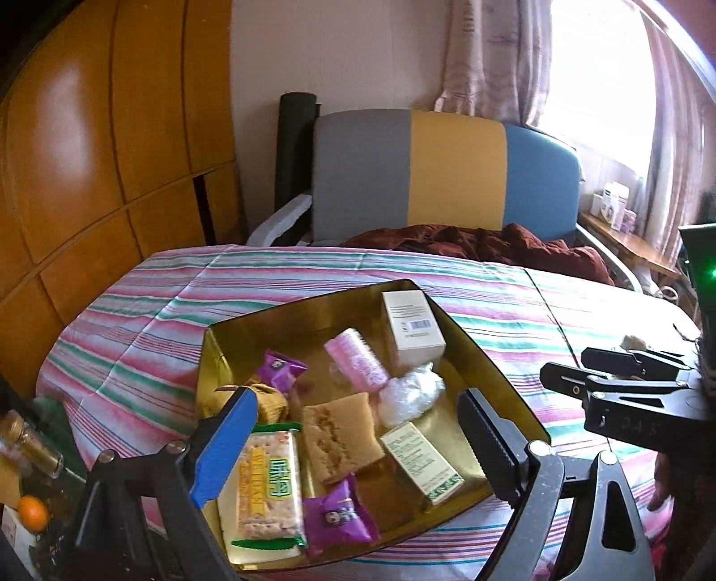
- Am I right that point (430, 471) is closer to the camera than point (425, 353), or not?
- yep
- Am I right that point (239, 91) is closer to the camera than point (420, 336), or not?
- nope
- Am I right that point (363, 98) is closer to the camera than point (308, 491), or not?
- nope
- camera to point (519, 374) distance pls
- 293 millimeters
- Measure point (239, 91) to point (425, 353), straight line.
- 1516 millimeters
- If you measured straight from point (420, 336) to point (430, 471) with a ruler, what would you get?
- 140 millimeters
